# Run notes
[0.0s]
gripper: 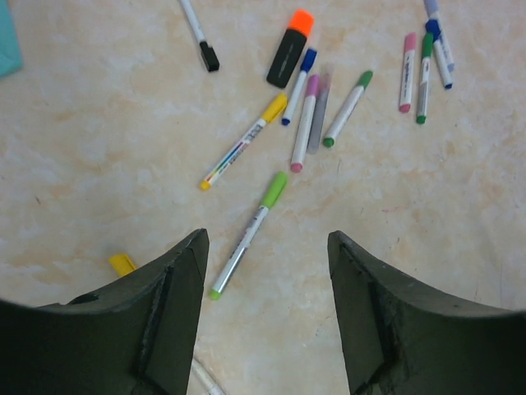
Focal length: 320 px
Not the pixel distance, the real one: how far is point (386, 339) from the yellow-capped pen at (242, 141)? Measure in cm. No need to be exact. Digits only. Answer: 28
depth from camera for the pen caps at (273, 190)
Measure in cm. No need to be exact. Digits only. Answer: 32
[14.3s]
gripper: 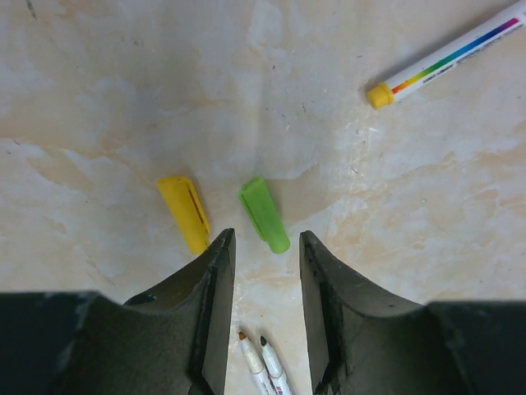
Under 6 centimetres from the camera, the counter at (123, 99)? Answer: No
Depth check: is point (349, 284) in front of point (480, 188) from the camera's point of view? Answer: Yes
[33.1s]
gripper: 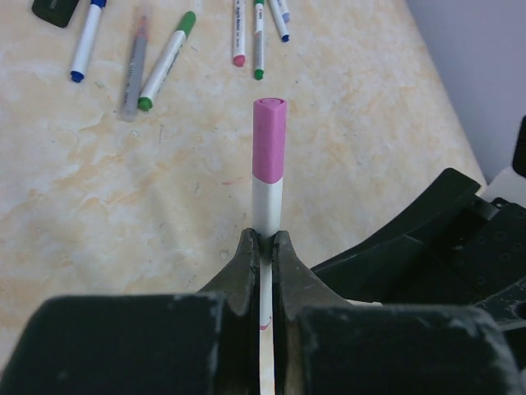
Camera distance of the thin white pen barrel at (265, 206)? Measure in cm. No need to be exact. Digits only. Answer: 13
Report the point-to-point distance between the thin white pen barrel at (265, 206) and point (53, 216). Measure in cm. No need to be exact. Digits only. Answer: 18
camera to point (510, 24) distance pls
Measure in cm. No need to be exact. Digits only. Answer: 57
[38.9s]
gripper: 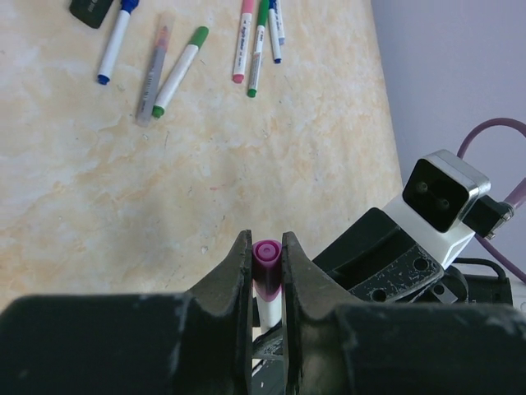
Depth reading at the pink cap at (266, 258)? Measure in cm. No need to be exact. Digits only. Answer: 12
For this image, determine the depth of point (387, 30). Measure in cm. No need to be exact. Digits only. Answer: 74
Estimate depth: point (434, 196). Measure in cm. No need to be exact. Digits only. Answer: 21
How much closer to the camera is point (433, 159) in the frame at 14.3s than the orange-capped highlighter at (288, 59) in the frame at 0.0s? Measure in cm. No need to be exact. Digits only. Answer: 20
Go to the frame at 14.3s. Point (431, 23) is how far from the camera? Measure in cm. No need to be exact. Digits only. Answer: 14
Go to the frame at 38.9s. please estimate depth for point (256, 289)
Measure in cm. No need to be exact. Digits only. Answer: 14
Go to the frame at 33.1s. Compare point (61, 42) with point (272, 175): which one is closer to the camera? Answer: point (272, 175)
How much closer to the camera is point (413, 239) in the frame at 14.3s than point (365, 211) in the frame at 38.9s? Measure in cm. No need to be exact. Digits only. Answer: 44
